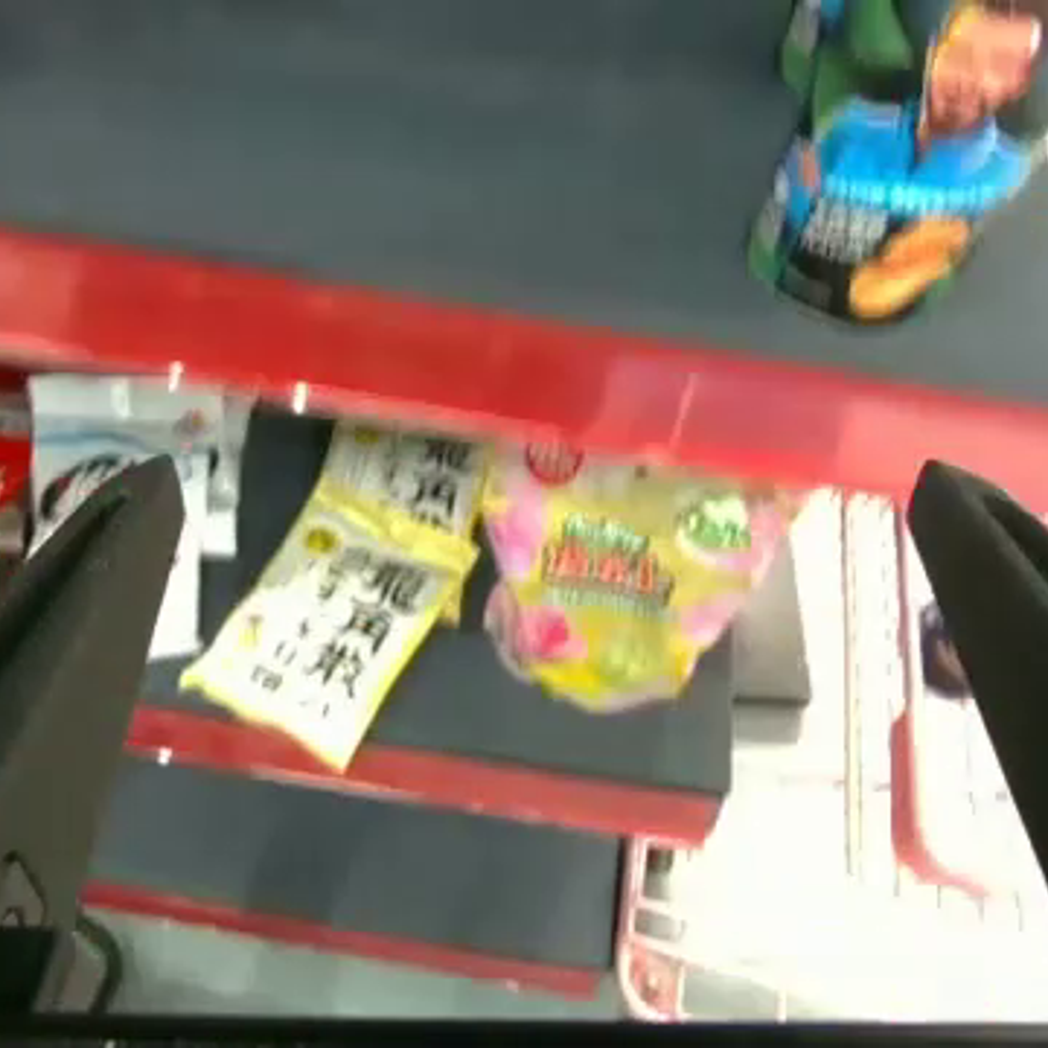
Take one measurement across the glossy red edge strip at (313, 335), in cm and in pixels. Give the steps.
Actual span ~ 4.0 cm
Endpoints: (303, 403), (322, 285)
Span in pixels = sqrt((322 - 303)**2 + (403 - 285)**2) = 120 px
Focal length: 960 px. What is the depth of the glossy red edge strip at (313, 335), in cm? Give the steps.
Distance from the camera = focal length * actual span / span in pixels = 960 * 4.0 / 120 = 32.0 cm
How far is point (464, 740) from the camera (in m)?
0.662
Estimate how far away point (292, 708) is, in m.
0.639
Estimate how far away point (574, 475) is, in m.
0.570
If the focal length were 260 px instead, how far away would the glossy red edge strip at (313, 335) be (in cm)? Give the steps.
Distance from the camera = focal length * actual span / span in pixels = 260 * 4.0 / 120 = 8.7 cm
